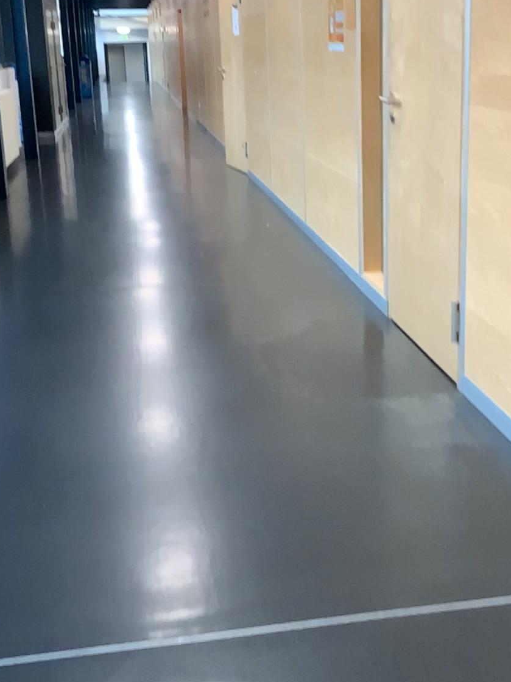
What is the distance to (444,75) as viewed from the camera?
3.55m

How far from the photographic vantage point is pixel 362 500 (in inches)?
113

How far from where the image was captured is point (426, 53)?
3816mm

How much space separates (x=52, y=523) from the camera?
2.79 meters

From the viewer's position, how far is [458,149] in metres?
3.50

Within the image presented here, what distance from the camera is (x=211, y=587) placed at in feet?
8.03

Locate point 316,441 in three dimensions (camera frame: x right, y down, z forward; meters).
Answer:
(0.21, 0.34, 3.31)

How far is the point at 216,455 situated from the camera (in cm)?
322

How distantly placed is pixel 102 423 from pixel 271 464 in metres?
0.72

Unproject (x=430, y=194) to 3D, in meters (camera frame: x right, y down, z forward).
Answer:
(0.71, -0.59, 3.87)

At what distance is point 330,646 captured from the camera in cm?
220

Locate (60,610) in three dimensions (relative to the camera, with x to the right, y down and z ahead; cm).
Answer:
(-46, 64, 238)

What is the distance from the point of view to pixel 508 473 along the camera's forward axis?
118 inches
